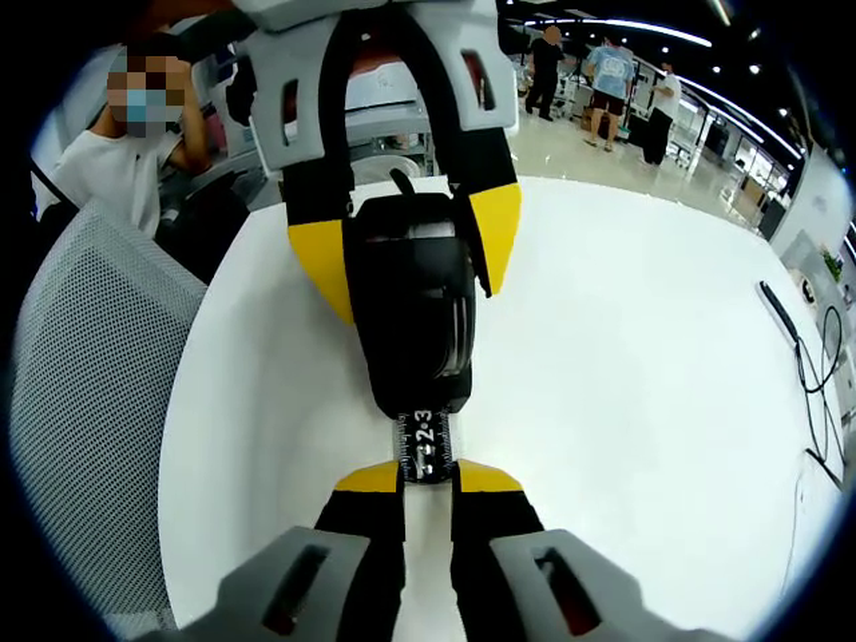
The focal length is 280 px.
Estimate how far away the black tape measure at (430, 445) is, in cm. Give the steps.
Physical size ≈ 2.2 cm
Edges: (399, 449), (450, 444)
Size in pixels = sqrt((450 - 399)^2 + (449 - 444)^2) = 51 px
Distance from the camera = focal length * physical size / size in pixels = 280 * 2.2 / 51 = 12.1 cm
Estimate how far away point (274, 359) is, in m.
0.16
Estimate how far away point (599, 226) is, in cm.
23.5
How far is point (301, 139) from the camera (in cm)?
7.6
